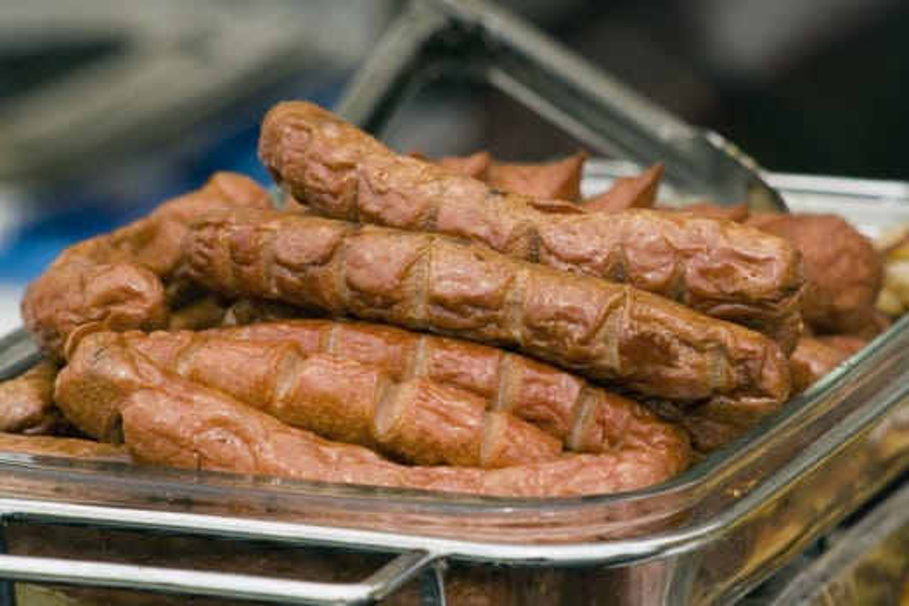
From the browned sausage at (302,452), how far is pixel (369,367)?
Roughly 0.030 metres.
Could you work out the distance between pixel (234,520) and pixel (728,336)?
Roughly 0.132 metres.
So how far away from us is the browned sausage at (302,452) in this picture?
Roughly 0.539 metres.
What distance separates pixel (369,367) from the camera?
Roughly 0.553 metres.
